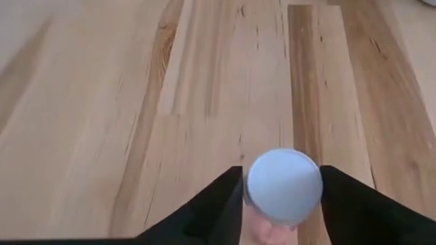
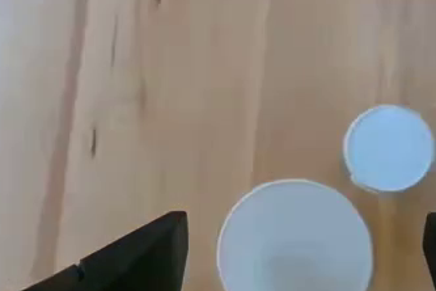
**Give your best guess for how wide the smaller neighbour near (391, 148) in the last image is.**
2.7 centimeters

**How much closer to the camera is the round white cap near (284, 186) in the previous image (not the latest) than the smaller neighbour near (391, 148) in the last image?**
3.0 centimeters

